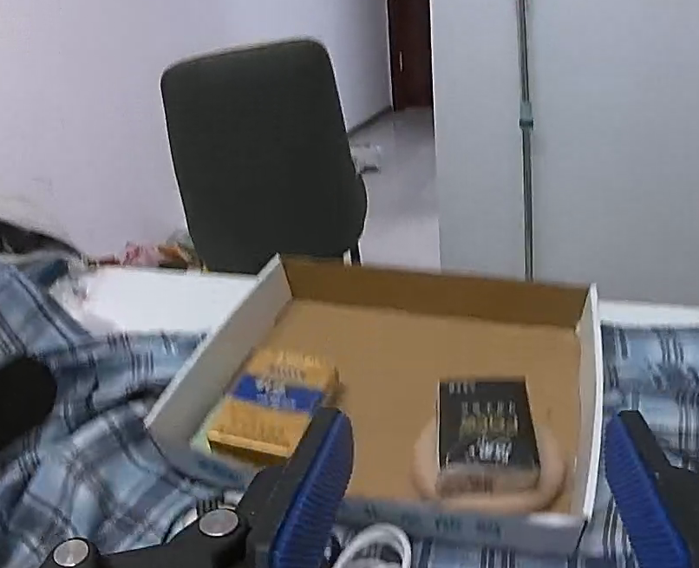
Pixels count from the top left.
What's farther from the viewpoint: the surface at (238, 234) or the surface at (87, 354)? -> the surface at (238, 234)
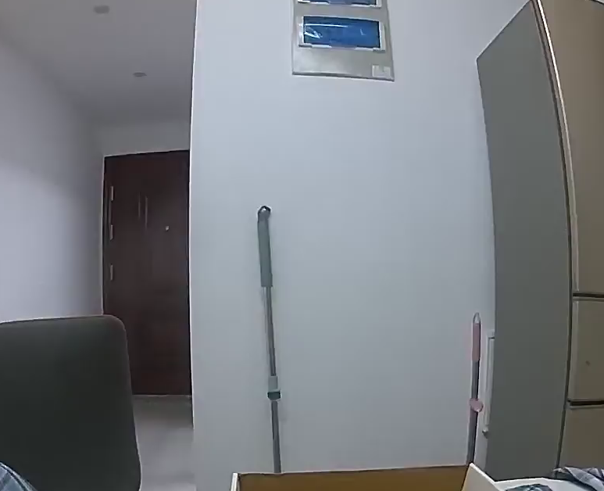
What's farther from the viewpoint: the surface at (444, 1) or the surface at (60, 360)? -> the surface at (444, 1)
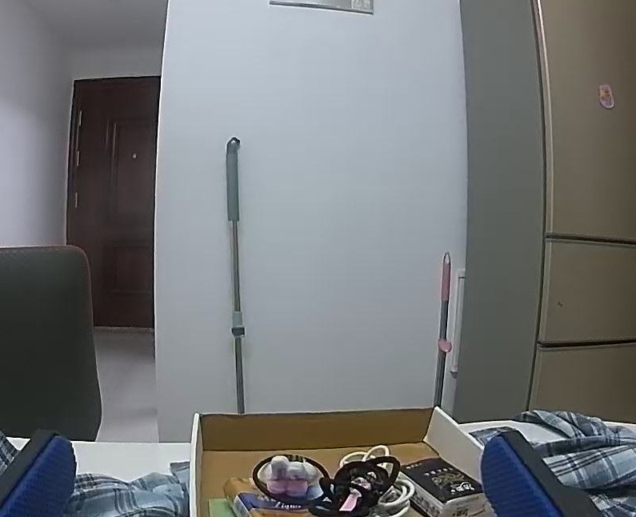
What's farther from the viewpoint: the surface at (370, 402) or the surface at (96, 66)? -> the surface at (96, 66)
